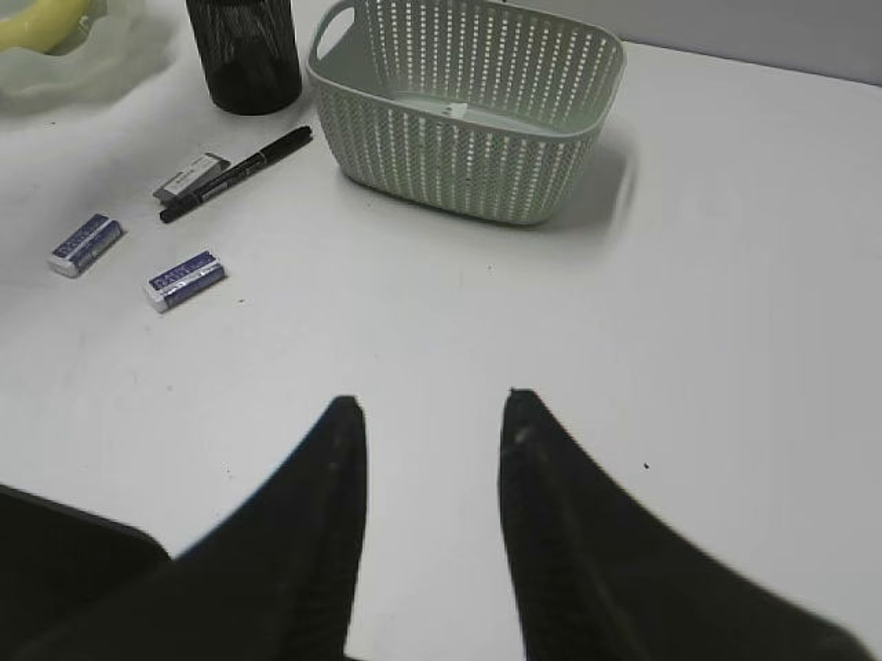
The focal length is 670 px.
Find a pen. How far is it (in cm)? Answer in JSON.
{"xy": [233, 174], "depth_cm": 50.2}
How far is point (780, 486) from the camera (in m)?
0.367
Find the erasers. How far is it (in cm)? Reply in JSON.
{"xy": [185, 277], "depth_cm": 43.1}
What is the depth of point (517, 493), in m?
0.104
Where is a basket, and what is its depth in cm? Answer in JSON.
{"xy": [469, 150], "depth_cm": 42.9}
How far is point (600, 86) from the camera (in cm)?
50.5
